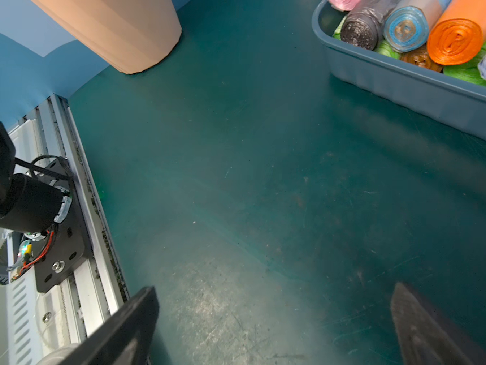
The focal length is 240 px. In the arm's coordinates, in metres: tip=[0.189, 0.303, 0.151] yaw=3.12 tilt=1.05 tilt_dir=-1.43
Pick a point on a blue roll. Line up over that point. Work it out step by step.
Blue roll: pixel (424, 2)
Spot straight below the gripper: (313, 323)
Error right in the image ≈ 0.138 m
Error up in the image ≈ 0.241 m
Image right, in the arm's axes = (cos(yaw), sin(yaw)) = (cos(3.12), sin(3.12)) = (-1.000, 0.022)
Image up, in the arm's axes = (-sin(yaw), cos(yaw)) = (-0.022, -1.000)
Move = error right × image right + error up × image up = 0.138 × (-1.000, 0.022) + 0.241 × (-0.022, -1.000) = (-0.143, -0.238) m
Goal = tip + move = (0.189, 0.303) + (-0.143, -0.238) = (0.046, 0.065) m
Length of the move = √((-0.143)² + (-0.238)²) = 0.278 m
Lined up to begin with (within 0.02 m)? 0.278 ≥ 0.02, so no
